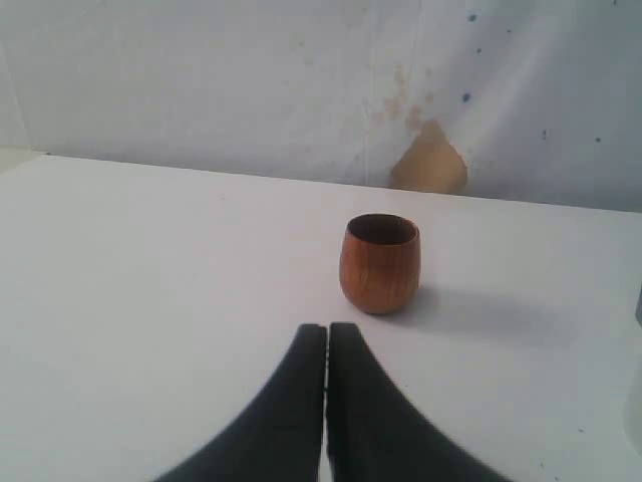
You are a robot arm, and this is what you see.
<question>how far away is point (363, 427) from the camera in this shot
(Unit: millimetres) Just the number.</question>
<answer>73</answer>
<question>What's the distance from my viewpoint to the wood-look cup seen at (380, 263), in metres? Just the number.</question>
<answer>0.424</answer>
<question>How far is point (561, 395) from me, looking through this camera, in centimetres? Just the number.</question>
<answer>38.2</answer>
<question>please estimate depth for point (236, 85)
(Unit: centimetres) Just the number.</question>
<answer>74.0</answer>
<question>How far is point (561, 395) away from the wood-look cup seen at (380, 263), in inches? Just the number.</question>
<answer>6.7</answer>
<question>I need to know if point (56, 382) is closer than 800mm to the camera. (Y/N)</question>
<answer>Y</answer>
